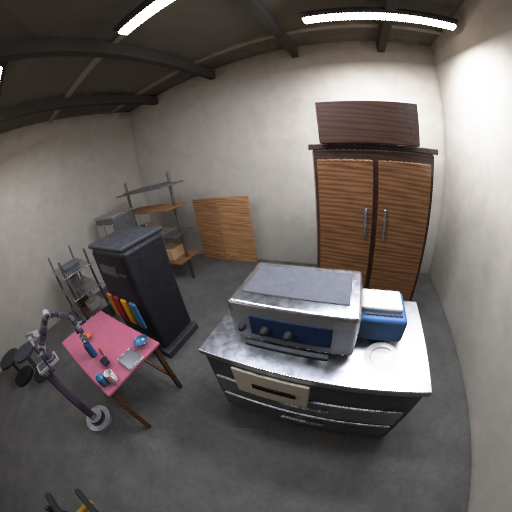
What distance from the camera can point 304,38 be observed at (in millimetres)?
2086

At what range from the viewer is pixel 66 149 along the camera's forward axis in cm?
298.0

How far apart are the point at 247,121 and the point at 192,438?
450.0 centimetres

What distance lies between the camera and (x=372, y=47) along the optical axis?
1924mm

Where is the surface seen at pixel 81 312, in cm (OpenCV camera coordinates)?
(-314.4, 101.8, 299.0)

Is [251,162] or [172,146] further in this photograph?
[172,146]

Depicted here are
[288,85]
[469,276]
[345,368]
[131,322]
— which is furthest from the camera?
[288,85]

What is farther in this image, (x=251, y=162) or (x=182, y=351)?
(x=251, y=162)

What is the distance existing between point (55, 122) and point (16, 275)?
3.133m

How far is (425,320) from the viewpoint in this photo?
229.7 centimetres

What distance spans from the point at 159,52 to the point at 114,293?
3413 millimetres

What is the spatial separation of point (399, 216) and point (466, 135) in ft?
5.109

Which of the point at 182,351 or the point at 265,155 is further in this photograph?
the point at 265,155

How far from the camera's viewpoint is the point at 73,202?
341.2cm

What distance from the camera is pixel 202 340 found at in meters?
2.701

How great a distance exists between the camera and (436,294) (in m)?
2.667

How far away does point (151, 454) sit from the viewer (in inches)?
50.45

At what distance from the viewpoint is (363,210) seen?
7.026 feet

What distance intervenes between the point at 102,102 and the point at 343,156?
4.154m

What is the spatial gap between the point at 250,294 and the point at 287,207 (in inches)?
107.61

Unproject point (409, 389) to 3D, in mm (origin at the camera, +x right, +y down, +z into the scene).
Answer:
(888, 773, 885)

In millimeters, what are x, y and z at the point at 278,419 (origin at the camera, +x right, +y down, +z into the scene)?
(208, 1512, 1633)

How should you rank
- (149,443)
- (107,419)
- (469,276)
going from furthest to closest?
1. (469,276)
2. (107,419)
3. (149,443)
